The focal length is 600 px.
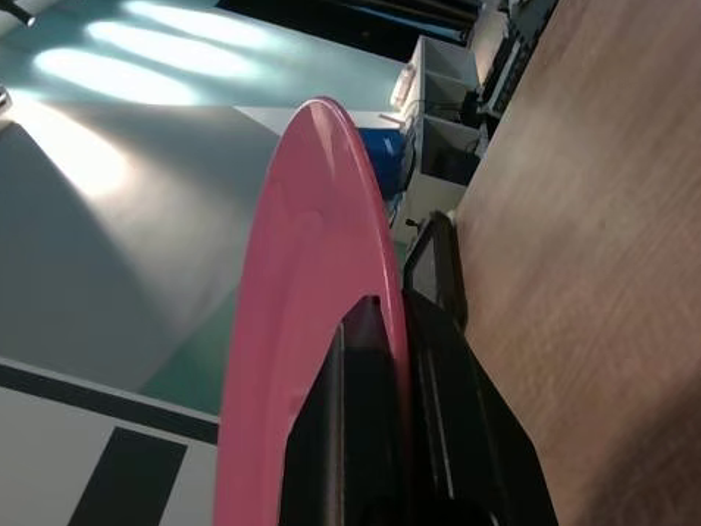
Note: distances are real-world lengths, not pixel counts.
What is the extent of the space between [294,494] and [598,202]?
1.031 ft

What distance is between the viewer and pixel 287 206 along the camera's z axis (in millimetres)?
210

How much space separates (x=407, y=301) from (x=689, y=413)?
174 millimetres

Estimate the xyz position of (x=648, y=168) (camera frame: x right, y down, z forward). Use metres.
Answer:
(0.145, -0.046, 0.294)

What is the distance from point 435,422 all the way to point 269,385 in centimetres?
16.0

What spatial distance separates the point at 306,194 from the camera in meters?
0.20

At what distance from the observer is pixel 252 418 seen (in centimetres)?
23.0

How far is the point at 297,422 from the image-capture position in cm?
7.8

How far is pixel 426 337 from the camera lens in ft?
0.28

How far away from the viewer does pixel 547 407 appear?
1.120 ft

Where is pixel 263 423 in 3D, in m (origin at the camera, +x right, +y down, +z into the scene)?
(-0.033, 0.060, 0.225)

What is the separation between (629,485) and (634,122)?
186 millimetres

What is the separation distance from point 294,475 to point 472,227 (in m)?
0.59

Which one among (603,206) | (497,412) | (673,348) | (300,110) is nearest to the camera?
(497,412)

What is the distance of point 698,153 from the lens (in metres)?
0.26

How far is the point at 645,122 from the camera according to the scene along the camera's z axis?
310 mm

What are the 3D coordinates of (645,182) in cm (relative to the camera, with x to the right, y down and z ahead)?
(14.3, -3.9, 29.4)

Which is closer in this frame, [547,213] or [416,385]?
[416,385]

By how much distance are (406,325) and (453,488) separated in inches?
1.08

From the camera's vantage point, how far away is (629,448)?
9.95 inches

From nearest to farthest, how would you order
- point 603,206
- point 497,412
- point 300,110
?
1. point 497,412
2. point 300,110
3. point 603,206

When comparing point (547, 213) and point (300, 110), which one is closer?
point (300, 110)
